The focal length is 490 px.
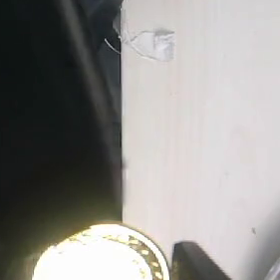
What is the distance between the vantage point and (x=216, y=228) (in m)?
0.325

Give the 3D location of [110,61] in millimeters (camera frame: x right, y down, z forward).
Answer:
(-21, -57, 353)

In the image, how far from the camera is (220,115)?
330mm

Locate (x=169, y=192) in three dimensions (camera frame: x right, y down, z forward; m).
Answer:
(0.019, 0.036, 0.334)

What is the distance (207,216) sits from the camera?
327 millimetres

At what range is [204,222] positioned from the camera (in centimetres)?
32.7

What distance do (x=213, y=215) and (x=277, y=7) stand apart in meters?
0.140

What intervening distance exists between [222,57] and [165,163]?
0.080 meters

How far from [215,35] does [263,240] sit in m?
0.136

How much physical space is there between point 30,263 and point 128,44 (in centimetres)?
25.8

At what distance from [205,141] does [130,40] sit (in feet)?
0.293

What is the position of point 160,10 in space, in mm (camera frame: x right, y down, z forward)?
(14, -90, 345)

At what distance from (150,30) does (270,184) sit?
0.131 metres

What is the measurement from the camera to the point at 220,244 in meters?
0.323

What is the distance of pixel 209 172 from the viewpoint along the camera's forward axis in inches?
12.93

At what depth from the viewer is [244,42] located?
12.96 inches

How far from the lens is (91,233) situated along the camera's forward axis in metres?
0.121

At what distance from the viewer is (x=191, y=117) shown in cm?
33.4
